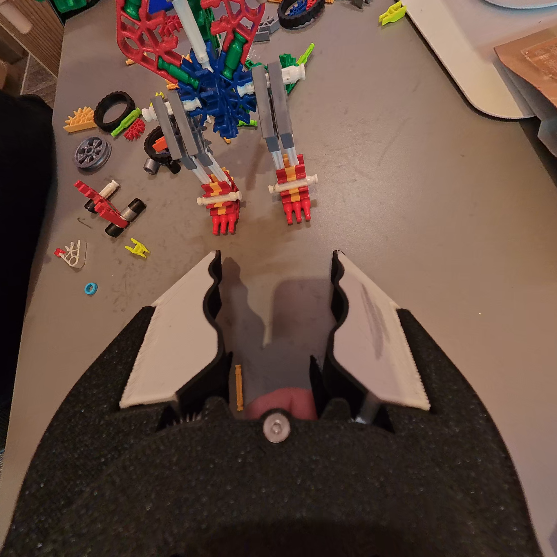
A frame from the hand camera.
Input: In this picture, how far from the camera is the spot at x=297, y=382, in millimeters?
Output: about 140 millimeters
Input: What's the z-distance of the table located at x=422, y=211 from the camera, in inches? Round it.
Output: about 6 inches
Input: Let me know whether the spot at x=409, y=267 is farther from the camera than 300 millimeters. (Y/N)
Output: N
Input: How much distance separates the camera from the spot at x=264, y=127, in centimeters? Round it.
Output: about 12 centimeters
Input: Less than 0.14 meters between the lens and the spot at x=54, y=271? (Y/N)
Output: N
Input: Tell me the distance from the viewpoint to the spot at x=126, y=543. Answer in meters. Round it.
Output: about 0.04 meters
